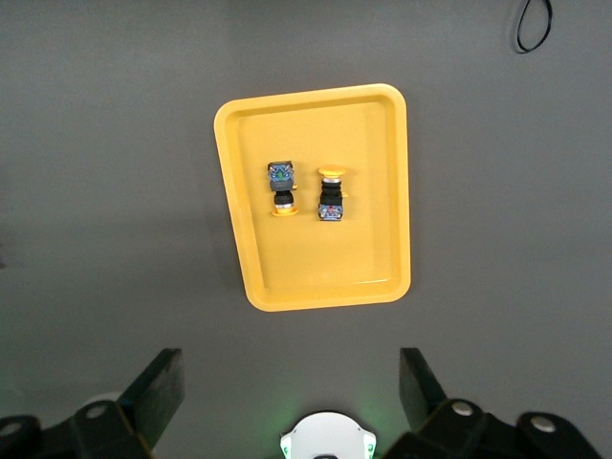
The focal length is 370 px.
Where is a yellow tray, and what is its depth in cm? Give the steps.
Location: (302, 262)
Opposite edges: (307, 92), (331, 306)
Span in the image = sqrt((331 - 307)^2 + (306 - 92)^2) = 215 px
Real span ≈ 33.3 cm
Distance from the camera = focal length * real span / span in the image = 370 * 33.3 / 215 = 57.3 cm
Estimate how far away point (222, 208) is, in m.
0.587
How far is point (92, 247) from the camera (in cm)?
61.7
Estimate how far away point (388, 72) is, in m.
0.508
